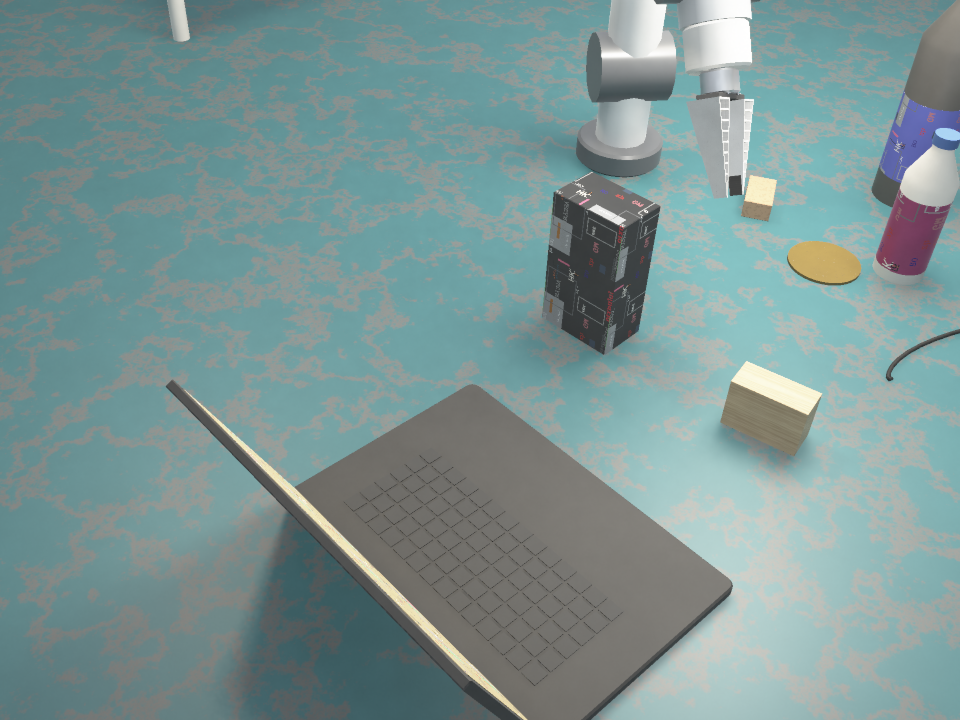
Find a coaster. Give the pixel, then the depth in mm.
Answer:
(824, 263), 1328 mm

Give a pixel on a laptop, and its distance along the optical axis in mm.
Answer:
[499, 555], 942 mm

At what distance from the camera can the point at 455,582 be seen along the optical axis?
91.8cm

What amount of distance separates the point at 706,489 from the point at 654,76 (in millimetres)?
635

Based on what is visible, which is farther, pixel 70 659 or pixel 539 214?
pixel 539 214

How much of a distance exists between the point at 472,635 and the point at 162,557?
30.0 centimetres

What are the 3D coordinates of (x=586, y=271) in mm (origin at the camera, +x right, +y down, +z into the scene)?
(119, -99, 1135)

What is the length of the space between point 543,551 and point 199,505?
13.27 inches

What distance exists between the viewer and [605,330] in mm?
1158

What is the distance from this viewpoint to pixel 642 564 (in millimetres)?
941

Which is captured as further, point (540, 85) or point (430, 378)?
point (540, 85)

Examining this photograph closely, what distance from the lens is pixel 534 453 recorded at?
104.3 cm

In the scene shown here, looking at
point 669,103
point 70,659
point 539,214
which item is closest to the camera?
point 70,659

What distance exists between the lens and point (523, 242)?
1.35 metres

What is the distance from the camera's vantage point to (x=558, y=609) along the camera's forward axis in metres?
0.90

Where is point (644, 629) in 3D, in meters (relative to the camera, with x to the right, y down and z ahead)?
(0.143, 0.235, 0.888)

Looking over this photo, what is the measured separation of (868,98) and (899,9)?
16.64 inches

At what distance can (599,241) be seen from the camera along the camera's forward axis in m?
1.10

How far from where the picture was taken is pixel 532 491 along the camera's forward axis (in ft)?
3.29
